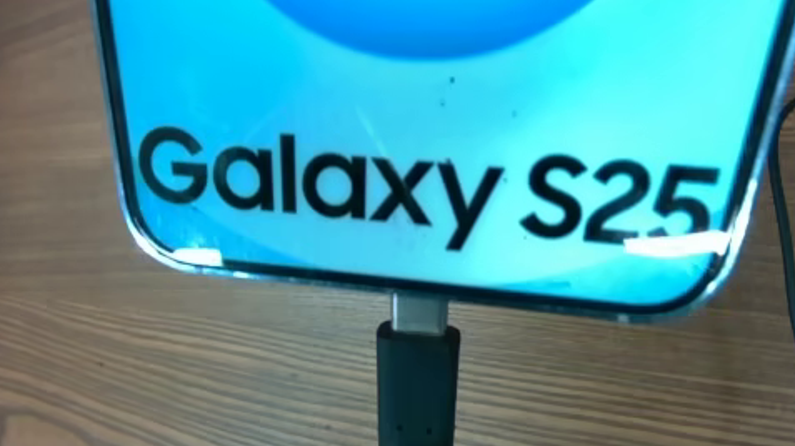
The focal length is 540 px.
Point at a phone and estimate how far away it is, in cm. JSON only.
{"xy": [480, 148], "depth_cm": 5.7}
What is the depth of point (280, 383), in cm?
38.0
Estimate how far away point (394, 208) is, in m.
0.061
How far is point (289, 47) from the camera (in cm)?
5.7
